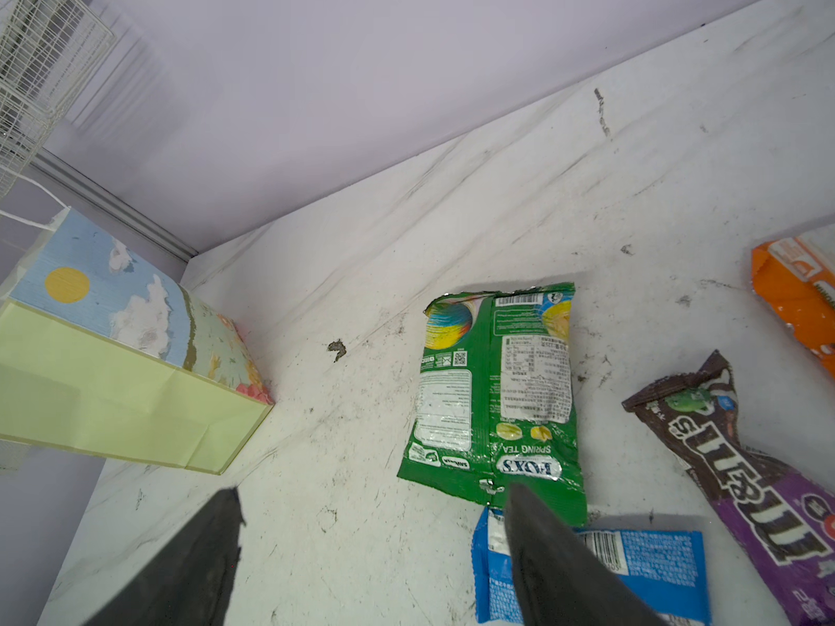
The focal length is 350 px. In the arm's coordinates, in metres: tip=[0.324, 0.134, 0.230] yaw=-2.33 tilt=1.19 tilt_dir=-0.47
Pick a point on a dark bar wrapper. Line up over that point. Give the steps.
Dark bar wrapper: pixel (775, 505)
Where the gripper would land: (549, 545)
Gap right in the image: about 0.113 m
Gap up in the image: about 0.009 m
Image right, in the arm's axes = (cos(yaw), sin(yaw)) = (cos(-2.33), sin(-2.33)) = (-0.688, -0.725)
Image up, in the arm's axes = (-sin(yaw), cos(yaw)) = (0.725, -0.688)
Move = gap right * image right + gap up * image up = 0.113 * (-0.688, -0.725) + 0.009 * (0.725, -0.688) = (-0.071, -0.088) m
Target = tip + move = (0.324, 0.134) + (-0.071, -0.088) = (0.253, 0.046) m
Length of the move = sqrt((-0.071)^2 + (-0.088)^2) = 0.113 m
Lined up already (within 0.02 m)? 0.113 >= 0.02, so no
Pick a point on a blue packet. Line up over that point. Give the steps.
Blue packet: pixel (656, 562)
Where the gripper would land: (549, 545)
Gap right in the image: about 0.056 m
Gap up in the image: about -0.011 m
Image right, in the arm's axes = (cos(yaw), sin(yaw)) = (cos(-2.33), sin(-2.33)) = (-0.688, -0.725)
Image up, in the arm's axes = (-sin(yaw), cos(yaw)) = (0.725, -0.688)
Move = gap right * image right + gap up * image up = 0.056 * (-0.688, -0.725) + (-0.011) * (0.725, -0.688) = (-0.047, -0.033) m
Target = tip + move = (0.324, 0.134) + (-0.047, -0.033) = (0.277, 0.101) m
Length of the move = sqrt((-0.047)^2 + (-0.033)^2) = 0.057 m
Lined up already (within 0.02 m)? 0.057 >= 0.02, so no
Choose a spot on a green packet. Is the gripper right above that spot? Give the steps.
Green packet: pixel (493, 433)
Where the gripper would land: (549, 545)
Gap right in the image: about -0.014 m
Gap up in the image: about 0.064 m
Image right, in the arm's axes = (cos(yaw), sin(yaw)) = (cos(-2.33), sin(-2.33)) = (-0.688, -0.725)
Image up, in the arm's axes = (-sin(yaw), cos(yaw)) = (0.725, -0.688)
Move = gap right * image right + gap up * image up = -0.014 * (-0.688, -0.725) + 0.064 * (0.725, -0.688) = (0.056, -0.034) m
Target = tip + move = (0.324, 0.134) + (0.056, -0.034) = (0.380, 0.100) m
Length of the move = sqrt(0.056^2 + (-0.034)^2) = 0.066 m
Lined up (within 0.02 m)? 0.066 >= 0.02, so no
